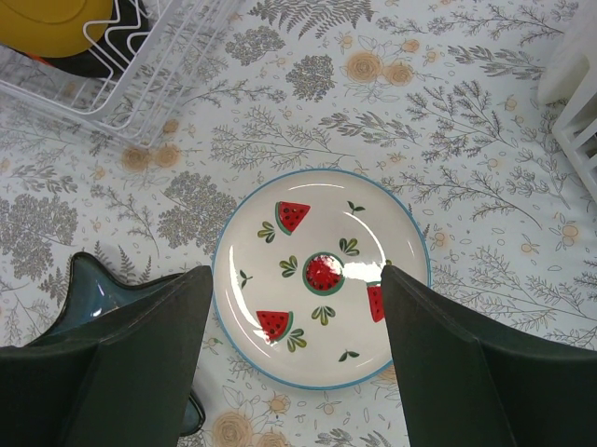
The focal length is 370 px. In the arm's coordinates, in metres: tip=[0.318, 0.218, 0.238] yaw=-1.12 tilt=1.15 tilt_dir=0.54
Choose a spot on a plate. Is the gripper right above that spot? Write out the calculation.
Plate: at (305, 247)
Where the gripper would land: (339, 305)
Offset right in the picture: about -0.032 m
Offset up in the picture: about 0.056 m
Picture right, in the arm's axes = (cos(yaw), sin(yaw)) = (cos(-1.12), sin(-1.12)) = (0.436, -0.900)
Picture up, in the arm's axes = (-sin(yaw), cos(yaw)) = (0.900, 0.436)
Move = offset right * picture right + offset up * picture up = -0.032 * (0.436, -0.900) + 0.056 * (0.900, 0.436) = (0.036, 0.053) m
Goal = tip + move = (0.318, 0.218) + (0.036, 0.053) = (0.354, 0.271) m
Distance to move = sqrt(0.036^2 + 0.053^2) = 0.064 m
Lined up (within 0.02 m)? 0.064 >= 0.02, so no
